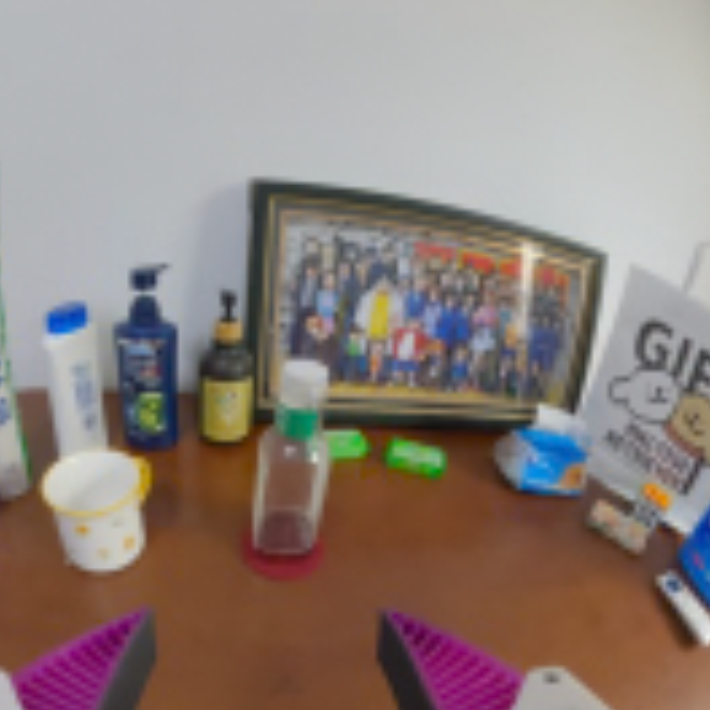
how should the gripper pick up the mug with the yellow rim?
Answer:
gently, by the handle or sides
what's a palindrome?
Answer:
it's a word or phrase that reads the same forwards and backwards, like 'level'.
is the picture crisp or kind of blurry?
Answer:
pretty blurry and low-res
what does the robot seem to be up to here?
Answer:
it seems to be working with things on a table, maybe about to grab something or having just put it down.
Less than 47 in between the lens and the spot at pixel [637, 223]? Reply YES or NO.
Answer:
YES
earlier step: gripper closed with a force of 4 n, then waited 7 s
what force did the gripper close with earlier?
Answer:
4 n
